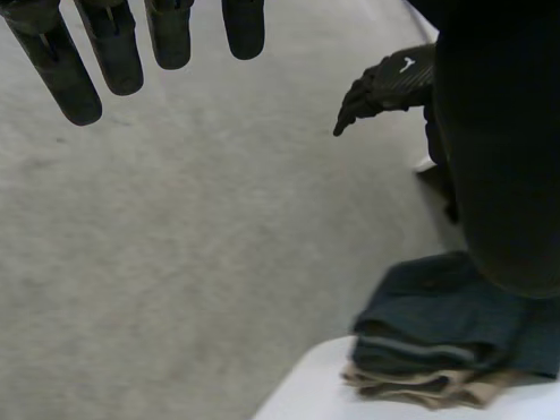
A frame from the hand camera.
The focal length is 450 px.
Tell me how far it is between the surface at [149, 136] and the surface at [388, 127].
(A) 65.8 cm
(B) 188.3 cm
(C) 111.3 cm
Answer: (C) 111.3 cm
I need to know if the surface at [325, 178] is closer than 200 cm to the camera.
(A) No
(B) Yes
Answer: (B) Yes
Tell me the distance from the viewpoint to the surface at [157, 293].
(A) 75.4 cm
(B) 30.7 cm
(C) 118.2 cm
(D) 48.1 cm
Answer: (A) 75.4 cm
